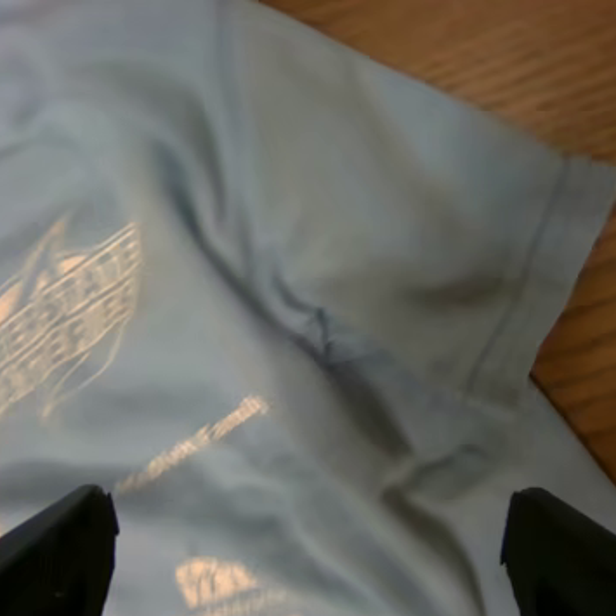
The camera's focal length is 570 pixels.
Tell me the gap between the fingertips and the T-shirt located at 177,280. (Unit: mm)
142 mm.
